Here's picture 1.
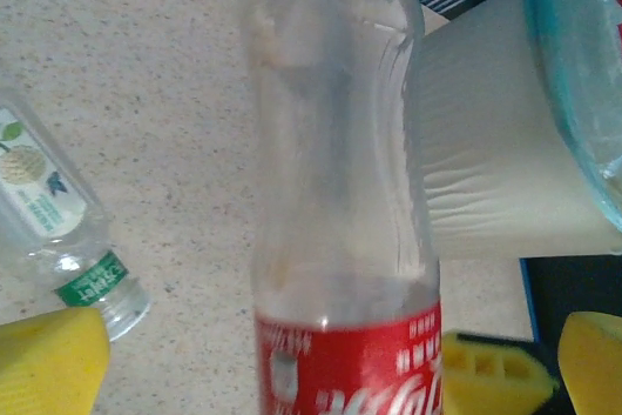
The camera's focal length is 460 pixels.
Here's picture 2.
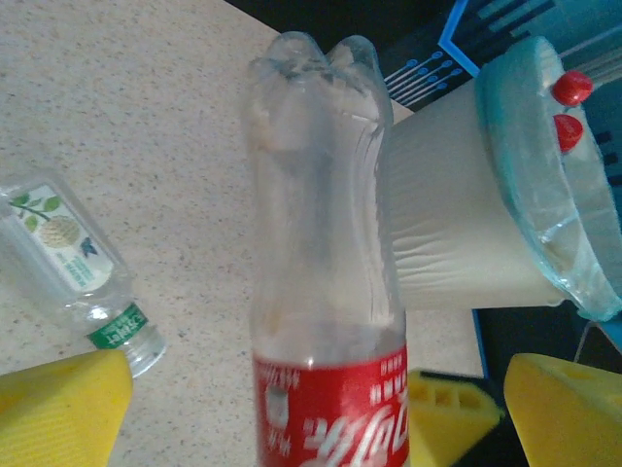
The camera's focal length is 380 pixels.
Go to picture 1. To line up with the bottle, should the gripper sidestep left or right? Left.
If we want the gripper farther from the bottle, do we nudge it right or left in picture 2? Right.
